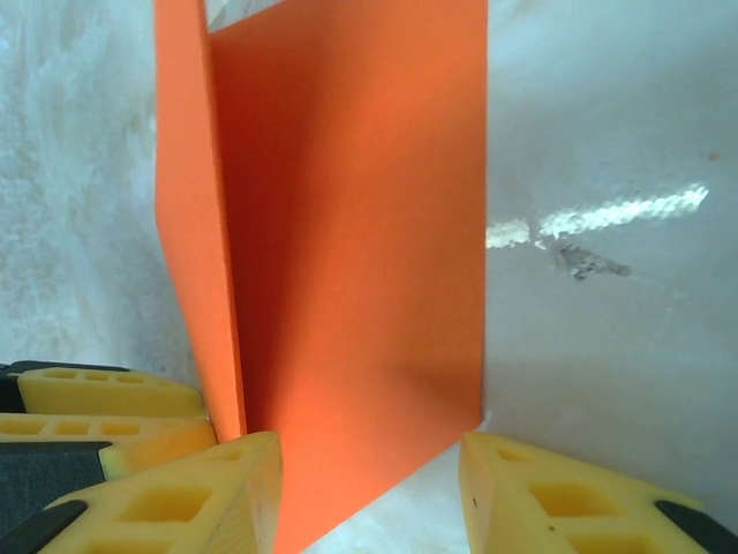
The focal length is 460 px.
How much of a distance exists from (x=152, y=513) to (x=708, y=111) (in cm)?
10.2

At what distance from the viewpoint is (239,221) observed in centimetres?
14.0

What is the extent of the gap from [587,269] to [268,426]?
0.110m

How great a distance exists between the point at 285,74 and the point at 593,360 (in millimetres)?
99

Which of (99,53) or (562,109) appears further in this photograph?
(99,53)

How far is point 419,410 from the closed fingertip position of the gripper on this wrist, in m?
0.018

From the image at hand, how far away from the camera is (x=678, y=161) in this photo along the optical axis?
2.64 inches

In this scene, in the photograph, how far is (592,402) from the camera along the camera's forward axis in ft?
0.265

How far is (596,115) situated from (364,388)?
7.9 cm

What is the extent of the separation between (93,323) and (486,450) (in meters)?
0.239

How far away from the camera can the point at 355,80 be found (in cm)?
10.4

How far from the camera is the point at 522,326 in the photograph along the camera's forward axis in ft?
0.286

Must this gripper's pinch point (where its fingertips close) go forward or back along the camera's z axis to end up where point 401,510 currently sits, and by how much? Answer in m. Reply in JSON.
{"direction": "forward", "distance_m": 0.023}

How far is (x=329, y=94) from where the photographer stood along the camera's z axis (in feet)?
0.359

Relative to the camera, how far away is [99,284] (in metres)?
0.231

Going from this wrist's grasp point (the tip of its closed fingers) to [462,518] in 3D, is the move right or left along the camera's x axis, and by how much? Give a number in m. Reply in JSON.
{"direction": "right", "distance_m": 0.021}

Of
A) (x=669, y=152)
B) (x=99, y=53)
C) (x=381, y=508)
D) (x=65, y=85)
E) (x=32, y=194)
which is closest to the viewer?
(x=669, y=152)

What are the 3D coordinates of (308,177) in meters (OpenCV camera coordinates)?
(-0.016, -0.027, 0.118)

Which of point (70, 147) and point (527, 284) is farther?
point (70, 147)

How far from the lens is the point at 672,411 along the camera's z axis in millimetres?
73

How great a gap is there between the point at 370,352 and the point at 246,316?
0.170 ft

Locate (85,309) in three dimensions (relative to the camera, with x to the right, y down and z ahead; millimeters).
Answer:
(-160, 16, 253)

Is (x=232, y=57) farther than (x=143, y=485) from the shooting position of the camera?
Yes

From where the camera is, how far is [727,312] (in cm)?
6.6

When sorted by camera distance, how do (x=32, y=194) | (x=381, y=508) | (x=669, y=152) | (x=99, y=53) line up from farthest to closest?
(x=32, y=194)
(x=99, y=53)
(x=381, y=508)
(x=669, y=152)

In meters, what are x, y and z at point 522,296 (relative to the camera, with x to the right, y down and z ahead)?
(0.029, 0.003, 0.086)

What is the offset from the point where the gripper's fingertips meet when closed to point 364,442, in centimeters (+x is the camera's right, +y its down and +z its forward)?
(-0.2, 0.7, 2.6)
